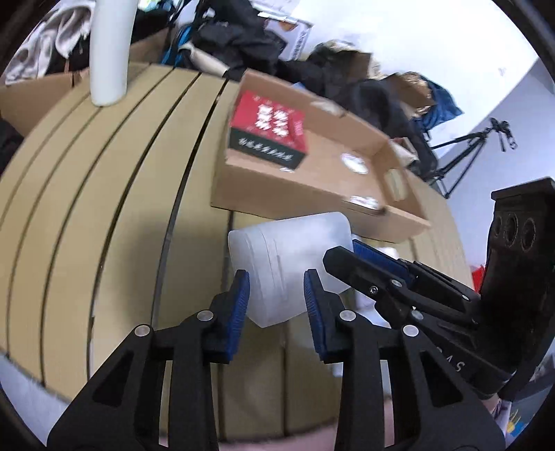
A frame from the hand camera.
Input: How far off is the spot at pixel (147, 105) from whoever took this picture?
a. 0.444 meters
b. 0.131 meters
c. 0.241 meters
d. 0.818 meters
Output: c
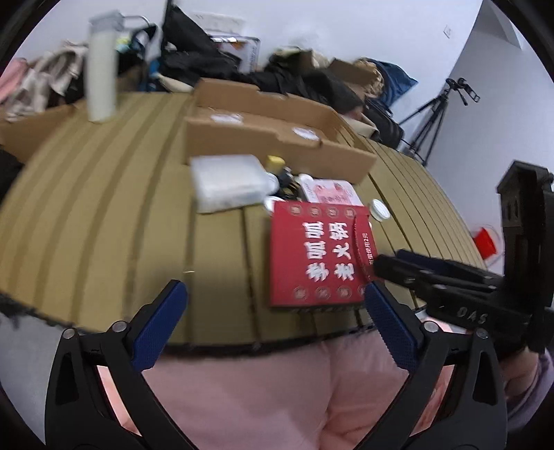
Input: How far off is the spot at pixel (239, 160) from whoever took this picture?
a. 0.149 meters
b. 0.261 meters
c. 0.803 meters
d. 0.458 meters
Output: b
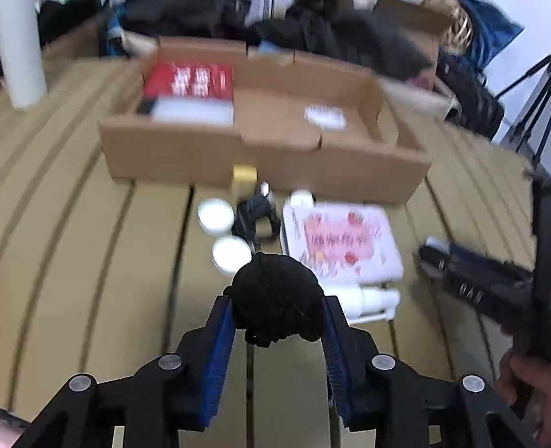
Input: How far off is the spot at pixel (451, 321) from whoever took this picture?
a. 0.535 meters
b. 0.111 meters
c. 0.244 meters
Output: c
